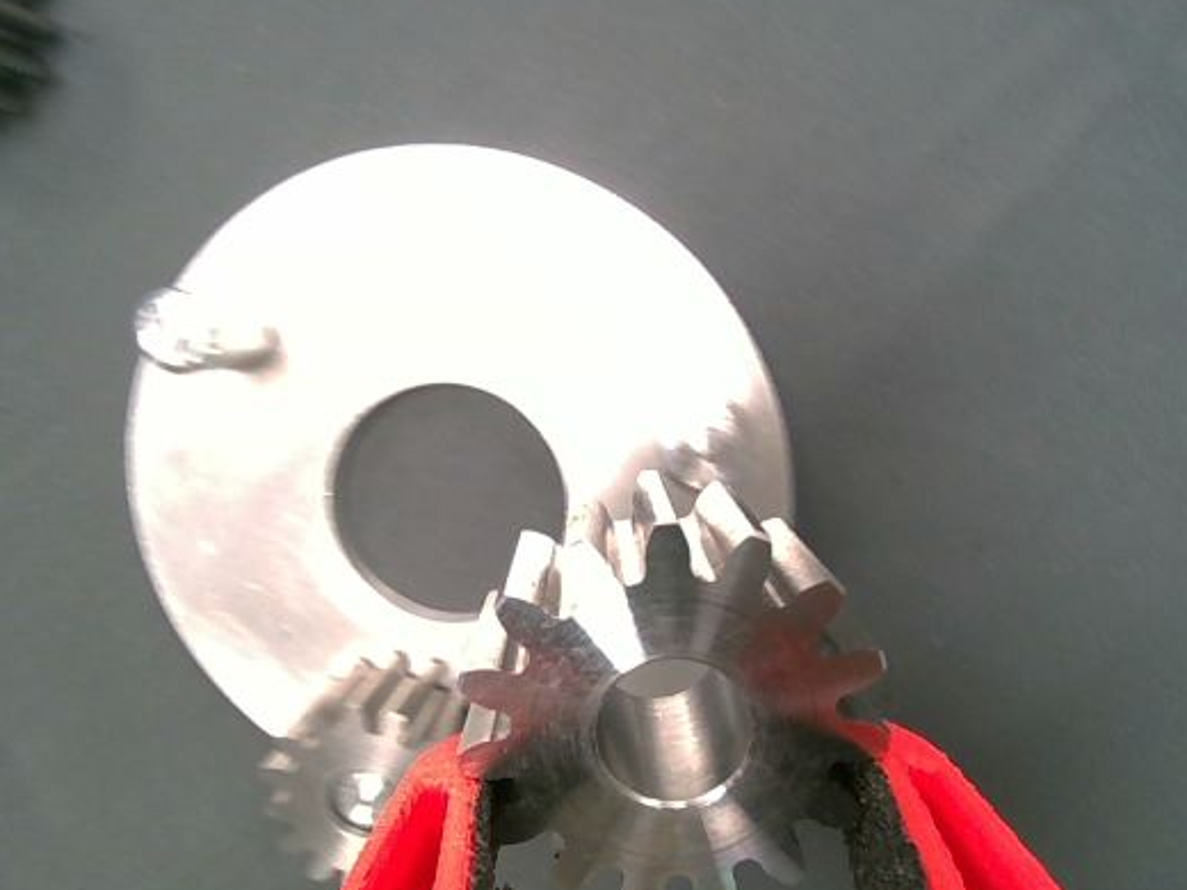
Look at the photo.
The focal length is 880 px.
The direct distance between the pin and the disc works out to 4cm.
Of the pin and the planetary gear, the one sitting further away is the pin.
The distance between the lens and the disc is 16cm.
